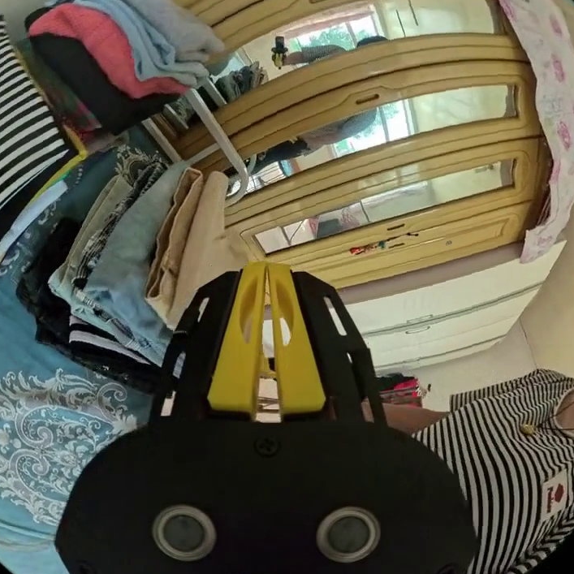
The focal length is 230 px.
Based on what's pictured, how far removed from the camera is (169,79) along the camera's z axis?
33.6 centimetres

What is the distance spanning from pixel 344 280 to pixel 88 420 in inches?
72.28

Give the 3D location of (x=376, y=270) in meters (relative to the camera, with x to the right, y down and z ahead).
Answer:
(0.729, -0.126, 1.782)

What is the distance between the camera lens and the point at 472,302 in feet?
6.631

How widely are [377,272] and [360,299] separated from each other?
11.08 inches

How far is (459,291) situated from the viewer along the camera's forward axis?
5.988 ft

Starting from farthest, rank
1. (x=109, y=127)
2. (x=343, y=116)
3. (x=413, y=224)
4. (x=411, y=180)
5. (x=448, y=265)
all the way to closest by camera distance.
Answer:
(x=448, y=265), (x=413, y=224), (x=411, y=180), (x=343, y=116), (x=109, y=127)

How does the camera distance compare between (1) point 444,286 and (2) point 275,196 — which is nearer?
(2) point 275,196

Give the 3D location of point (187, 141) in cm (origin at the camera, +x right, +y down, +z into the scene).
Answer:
(-38.8, -57.4, 73.2)

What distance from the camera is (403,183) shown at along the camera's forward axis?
1114 mm

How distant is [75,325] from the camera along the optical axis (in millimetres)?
273

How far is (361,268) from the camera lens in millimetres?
1742

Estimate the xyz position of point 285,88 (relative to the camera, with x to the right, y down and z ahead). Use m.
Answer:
(0.010, -0.757, 0.674)

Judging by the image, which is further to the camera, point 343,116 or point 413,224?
point 413,224

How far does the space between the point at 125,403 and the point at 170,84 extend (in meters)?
0.864

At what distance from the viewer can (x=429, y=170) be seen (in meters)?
1.043

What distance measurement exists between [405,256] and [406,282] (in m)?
0.296

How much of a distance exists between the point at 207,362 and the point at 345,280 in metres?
1.883

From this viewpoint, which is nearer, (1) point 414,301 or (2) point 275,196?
(2) point 275,196

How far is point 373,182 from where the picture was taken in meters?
1.143

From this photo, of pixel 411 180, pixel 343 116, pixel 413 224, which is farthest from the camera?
pixel 413 224

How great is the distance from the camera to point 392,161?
104.6 centimetres

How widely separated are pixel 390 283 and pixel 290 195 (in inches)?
47.62
